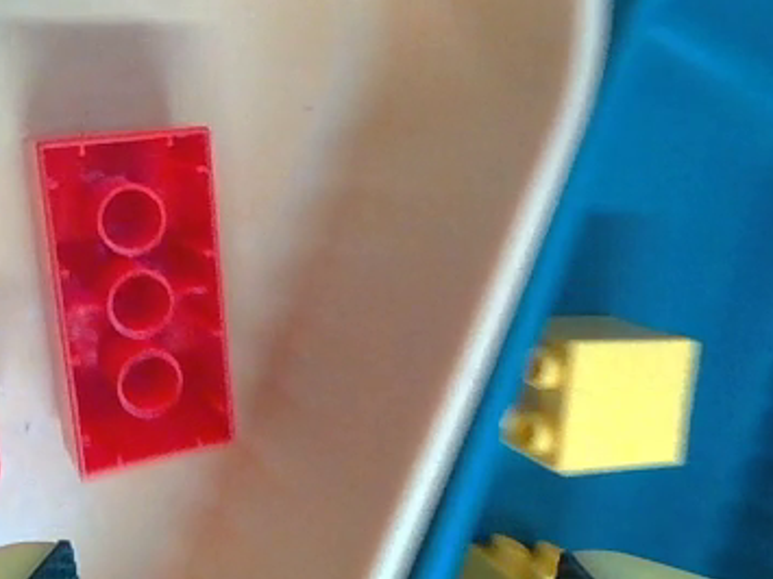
1. How wide do my fingers need to spread to hold the red lego at (129, 210)? I need it in centimetres. Just the number.
3.2
2. depth of the red lego at (129, 210)
I need it in centimetres. Just the number.
16.2
3. What size is the red lego at (129, 210) along its longest edge? I need it in centimetres. Just the number.
6.3
